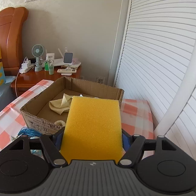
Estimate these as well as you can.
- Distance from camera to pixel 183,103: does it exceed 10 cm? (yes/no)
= yes
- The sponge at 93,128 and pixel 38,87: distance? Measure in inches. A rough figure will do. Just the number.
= 19
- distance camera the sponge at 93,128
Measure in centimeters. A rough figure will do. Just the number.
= 11
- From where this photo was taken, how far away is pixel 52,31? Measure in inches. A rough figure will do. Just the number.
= 31
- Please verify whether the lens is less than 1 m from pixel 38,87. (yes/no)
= yes
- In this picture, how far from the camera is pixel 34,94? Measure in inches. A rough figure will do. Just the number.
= 17
